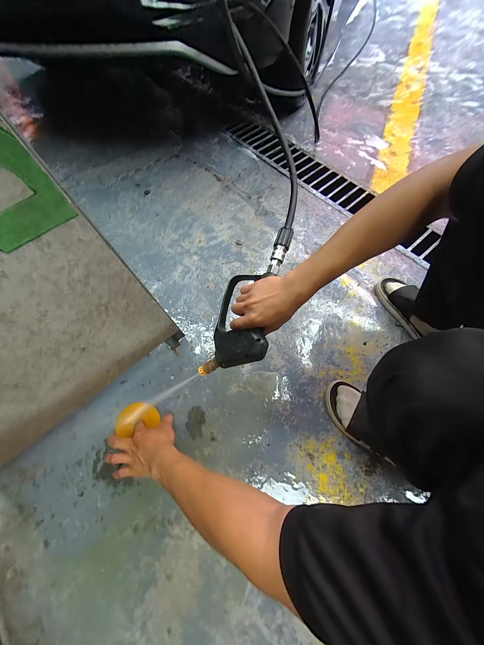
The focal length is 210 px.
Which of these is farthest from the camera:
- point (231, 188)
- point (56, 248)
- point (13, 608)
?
point (231, 188)

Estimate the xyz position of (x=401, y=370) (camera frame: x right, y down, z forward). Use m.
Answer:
(0.154, 0.047, 0.200)

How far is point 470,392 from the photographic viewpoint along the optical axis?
0.164m

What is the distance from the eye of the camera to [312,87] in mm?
1160

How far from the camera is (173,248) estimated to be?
2.508ft

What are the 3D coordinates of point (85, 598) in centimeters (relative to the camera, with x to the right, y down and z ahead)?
(-29.1, 51.4, 38.4)

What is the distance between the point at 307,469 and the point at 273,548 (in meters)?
0.313

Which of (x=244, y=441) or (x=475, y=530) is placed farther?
(x=244, y=441)

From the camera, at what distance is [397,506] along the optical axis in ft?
0.634

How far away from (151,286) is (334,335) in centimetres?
60.4

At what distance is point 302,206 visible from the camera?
2.885ft

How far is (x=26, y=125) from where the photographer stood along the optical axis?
1.137m

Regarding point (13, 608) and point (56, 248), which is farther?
point (13, 608)

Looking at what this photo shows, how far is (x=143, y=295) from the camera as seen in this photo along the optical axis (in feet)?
1.186

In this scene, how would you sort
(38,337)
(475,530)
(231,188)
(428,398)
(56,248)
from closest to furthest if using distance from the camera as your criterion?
1. (475,530)
2. (428,398)
3. (56,248)
4. (38,337)
5. (231,188)

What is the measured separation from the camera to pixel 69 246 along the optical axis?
23.3cm

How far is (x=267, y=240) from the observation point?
2.592 ft

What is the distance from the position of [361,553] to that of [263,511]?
0.360 feet

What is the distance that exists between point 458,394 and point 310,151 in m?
1.245

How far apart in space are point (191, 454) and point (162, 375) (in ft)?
0.676

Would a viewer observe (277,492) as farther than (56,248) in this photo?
Yes

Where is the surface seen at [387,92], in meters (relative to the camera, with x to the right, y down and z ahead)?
(0.847, -1.336, 1.199)

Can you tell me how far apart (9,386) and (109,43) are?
102.6cm
